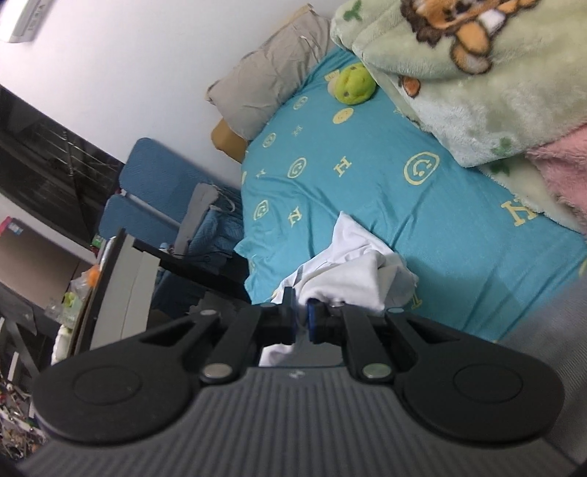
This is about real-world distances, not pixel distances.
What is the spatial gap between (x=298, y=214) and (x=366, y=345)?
1.910 ft

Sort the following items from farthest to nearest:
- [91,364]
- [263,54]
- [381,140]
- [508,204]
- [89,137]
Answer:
[89,137] → [263,54] → [381,140] → [508,204] → [91,364]

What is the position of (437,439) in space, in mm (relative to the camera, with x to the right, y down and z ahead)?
(25, 38, 33)

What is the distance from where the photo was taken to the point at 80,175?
1.38m

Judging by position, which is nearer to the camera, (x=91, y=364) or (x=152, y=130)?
(x=91, y=364)

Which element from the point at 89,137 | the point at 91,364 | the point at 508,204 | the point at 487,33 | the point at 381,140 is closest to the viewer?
the point at 91,364

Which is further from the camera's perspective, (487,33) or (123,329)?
(123,329)

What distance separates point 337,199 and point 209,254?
0.91 m

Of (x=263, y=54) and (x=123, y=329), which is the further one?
(x=263, y=54)

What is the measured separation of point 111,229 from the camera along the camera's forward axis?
1478 mm

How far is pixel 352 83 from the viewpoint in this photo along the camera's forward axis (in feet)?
2.16

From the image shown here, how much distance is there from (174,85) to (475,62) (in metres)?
1.39

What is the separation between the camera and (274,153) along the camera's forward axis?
3.159ft

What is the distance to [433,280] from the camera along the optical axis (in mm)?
323

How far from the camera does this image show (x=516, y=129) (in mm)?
192

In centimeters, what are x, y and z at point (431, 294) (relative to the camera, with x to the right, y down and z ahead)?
(17.3, 8.6, 31.6)

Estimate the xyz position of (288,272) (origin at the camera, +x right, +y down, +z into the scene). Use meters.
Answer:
(-0.021, 0.095, 0.570)

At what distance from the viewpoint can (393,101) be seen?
0.45 metres

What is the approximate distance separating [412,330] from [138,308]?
87.7 centimetres

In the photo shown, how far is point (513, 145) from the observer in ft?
0.70

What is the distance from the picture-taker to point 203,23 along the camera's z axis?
1.00 meters

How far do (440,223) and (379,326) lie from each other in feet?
1.06

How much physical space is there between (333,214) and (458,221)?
258 millimetres
